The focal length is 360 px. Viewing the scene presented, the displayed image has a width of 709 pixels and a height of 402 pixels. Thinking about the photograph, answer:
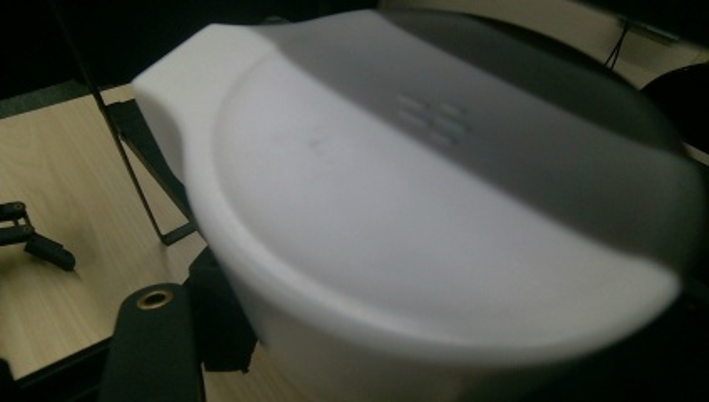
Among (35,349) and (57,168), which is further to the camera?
(57,168)

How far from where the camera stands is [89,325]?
0.298 m

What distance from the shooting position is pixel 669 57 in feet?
3.340

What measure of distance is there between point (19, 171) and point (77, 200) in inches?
3.09

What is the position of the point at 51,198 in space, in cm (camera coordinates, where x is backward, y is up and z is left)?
(-37.7, 0.2, 31.6)

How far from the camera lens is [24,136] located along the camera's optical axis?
0.426 m

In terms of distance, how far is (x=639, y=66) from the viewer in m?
1.017

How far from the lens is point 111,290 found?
32.1 cm

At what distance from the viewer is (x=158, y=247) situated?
35.8cm

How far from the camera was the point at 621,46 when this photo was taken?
3.467ft

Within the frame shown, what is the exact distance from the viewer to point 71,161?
1.359 ft

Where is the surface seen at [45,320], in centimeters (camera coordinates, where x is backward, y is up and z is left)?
(-29.6, -9.9, 25.3)

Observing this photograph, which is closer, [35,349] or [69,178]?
[35,349]

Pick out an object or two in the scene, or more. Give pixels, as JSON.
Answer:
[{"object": "white tub", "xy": [435, 225]}]

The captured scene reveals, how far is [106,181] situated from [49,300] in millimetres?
144

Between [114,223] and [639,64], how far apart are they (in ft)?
4.272

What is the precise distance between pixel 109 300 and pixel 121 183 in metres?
0.148
